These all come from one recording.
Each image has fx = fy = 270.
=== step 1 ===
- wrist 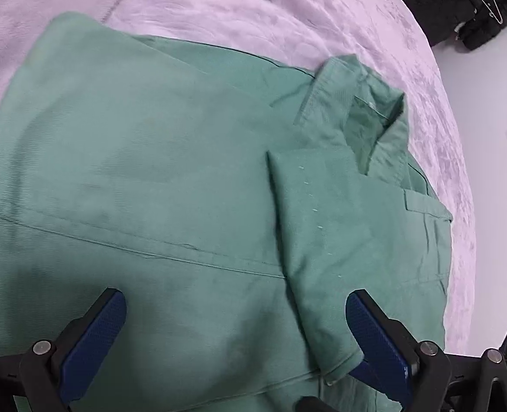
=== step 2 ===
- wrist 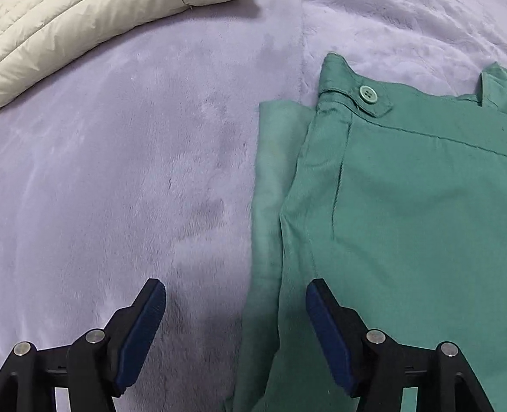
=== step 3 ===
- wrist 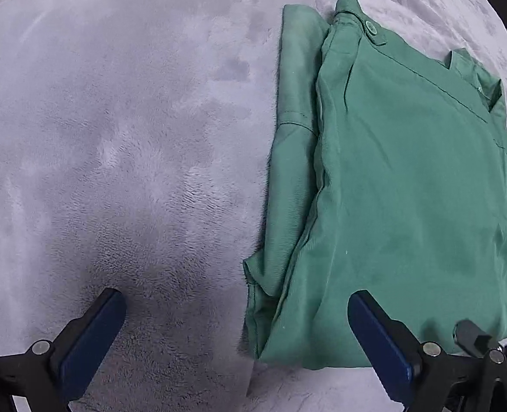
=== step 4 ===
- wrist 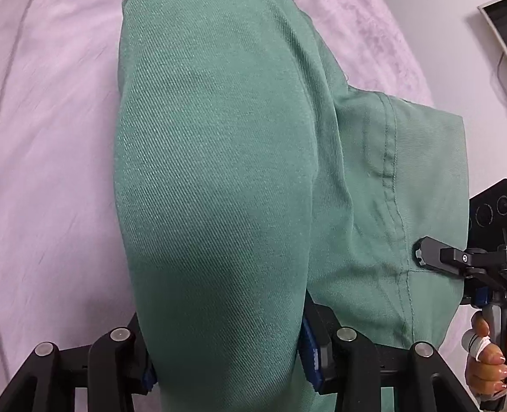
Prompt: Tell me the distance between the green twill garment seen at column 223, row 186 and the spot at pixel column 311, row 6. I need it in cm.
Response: About 42.9 centimeters

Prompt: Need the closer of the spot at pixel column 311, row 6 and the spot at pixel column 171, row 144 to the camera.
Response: The spot at pixel column 171, row 144

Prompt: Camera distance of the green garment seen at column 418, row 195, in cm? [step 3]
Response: About 18.9 centimeters

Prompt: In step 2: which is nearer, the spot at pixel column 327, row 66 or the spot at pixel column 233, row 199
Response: The spot at pixel column 233, row 199

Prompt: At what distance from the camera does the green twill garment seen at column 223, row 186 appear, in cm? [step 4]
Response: About 6.9 centimeters

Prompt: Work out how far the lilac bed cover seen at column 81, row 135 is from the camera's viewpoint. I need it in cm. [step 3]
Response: About 12.7 centimeters

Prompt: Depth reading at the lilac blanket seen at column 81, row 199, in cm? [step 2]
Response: About 11.8 centimeters

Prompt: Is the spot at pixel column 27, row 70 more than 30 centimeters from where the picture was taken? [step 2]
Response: No

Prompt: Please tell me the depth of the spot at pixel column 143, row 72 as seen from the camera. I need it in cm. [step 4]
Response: About 6.8 centimeters

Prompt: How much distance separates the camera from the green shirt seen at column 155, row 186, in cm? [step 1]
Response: About 10.4 centimeters

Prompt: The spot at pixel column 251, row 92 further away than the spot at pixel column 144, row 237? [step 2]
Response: Yes

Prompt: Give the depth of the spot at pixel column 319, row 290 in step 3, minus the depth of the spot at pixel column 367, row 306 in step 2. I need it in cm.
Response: 3.5 centimeters

